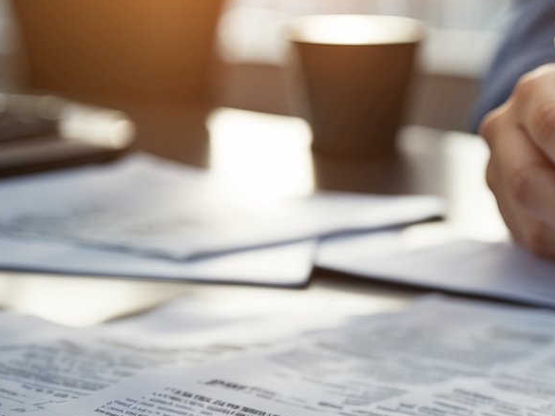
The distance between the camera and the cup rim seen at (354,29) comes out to 99.0 centimeters.
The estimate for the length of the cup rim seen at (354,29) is 8.8 centimeters.
